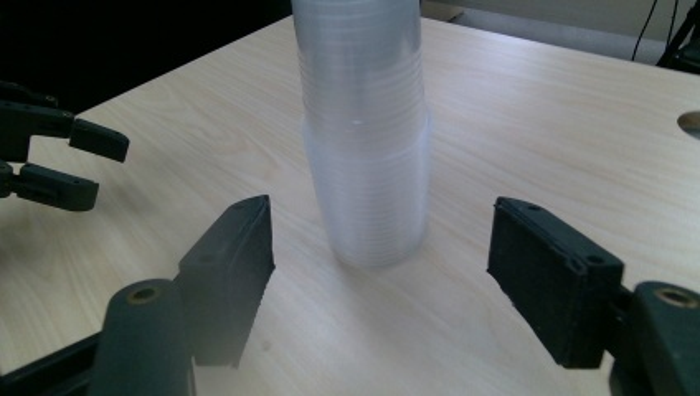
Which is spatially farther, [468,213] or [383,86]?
[468,213]

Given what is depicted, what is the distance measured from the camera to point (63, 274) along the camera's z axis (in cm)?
26.7

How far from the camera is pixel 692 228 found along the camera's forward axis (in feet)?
0.77

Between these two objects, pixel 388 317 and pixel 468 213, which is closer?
pixel 388 317

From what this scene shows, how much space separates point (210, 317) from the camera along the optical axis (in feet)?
0.23

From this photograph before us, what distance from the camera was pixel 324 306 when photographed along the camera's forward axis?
226 mm

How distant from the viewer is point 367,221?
206mm

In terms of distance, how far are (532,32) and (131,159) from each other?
1.88 m

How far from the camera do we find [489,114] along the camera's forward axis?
34.5 cm

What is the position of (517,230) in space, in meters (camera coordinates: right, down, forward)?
(0.041, 0.008, 0.086)

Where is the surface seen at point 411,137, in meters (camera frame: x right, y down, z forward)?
(0.032, -0.031, 0.185)

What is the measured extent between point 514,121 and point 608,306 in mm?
300

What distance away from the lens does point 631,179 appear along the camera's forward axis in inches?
10.63

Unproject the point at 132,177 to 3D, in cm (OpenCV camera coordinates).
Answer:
(-20.7, -1.9, 34.1)

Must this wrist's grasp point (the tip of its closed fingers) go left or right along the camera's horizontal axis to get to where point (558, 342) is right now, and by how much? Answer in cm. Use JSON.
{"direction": "right", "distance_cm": 3.5}

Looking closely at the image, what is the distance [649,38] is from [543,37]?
1.317 ft

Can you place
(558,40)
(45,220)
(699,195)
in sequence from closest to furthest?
(699,195)
(45,220)
(558,40)

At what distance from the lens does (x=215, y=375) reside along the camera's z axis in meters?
0.20

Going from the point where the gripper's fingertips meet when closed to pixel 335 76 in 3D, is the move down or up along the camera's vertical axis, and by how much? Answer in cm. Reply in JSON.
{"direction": "up", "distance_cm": 5.8}

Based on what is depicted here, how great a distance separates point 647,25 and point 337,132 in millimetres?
1729

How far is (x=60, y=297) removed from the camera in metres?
0.25

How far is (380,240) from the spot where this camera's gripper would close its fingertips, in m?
0.11

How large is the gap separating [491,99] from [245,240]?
0.35 metres

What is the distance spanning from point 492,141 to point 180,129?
12.61 inches

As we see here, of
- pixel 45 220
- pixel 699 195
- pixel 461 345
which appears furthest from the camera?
pixel 45 220

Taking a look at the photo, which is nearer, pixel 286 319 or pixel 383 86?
pixel 383 86

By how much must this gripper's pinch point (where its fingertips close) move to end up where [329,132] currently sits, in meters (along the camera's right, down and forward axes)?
(-0.018, -0.038, 0.060)
